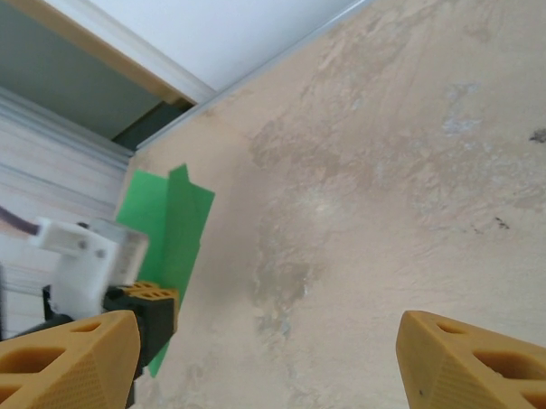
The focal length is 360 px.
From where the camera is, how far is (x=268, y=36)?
1.980ft

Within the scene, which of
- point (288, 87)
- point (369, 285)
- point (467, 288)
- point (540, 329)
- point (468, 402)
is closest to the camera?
point (468, 402)

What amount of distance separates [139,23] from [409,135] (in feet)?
1.68

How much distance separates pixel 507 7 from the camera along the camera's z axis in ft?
1.06

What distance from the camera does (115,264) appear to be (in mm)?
247

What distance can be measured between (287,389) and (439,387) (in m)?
0.30

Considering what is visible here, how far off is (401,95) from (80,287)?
34.3cm

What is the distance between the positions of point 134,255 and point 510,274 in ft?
0.88

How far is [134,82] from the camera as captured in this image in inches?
30.07

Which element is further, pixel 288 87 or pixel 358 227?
pixel 288 87

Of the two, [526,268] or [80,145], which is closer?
[526,268]

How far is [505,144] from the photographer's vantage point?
283mm

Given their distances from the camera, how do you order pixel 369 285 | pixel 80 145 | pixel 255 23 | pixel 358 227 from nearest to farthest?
pixel 369 285
pixel 358 227
pixel 255 23
pixel 80 145

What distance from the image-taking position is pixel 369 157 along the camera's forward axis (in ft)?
1.21

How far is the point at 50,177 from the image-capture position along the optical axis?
0.77 m

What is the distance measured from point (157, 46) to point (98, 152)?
0.33 meters

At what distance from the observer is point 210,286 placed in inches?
18.58

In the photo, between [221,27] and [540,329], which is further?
[221,27]

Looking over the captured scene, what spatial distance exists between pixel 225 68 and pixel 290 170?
0.34m

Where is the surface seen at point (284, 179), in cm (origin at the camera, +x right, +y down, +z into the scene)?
(1.4, -3.2, 45.0)

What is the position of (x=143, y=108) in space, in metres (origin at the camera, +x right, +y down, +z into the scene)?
(-0.371, -0.274, 1.002)

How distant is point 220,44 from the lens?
2.065 feet

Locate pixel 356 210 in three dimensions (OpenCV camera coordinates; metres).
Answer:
(0.083, 0.006, 0.357)
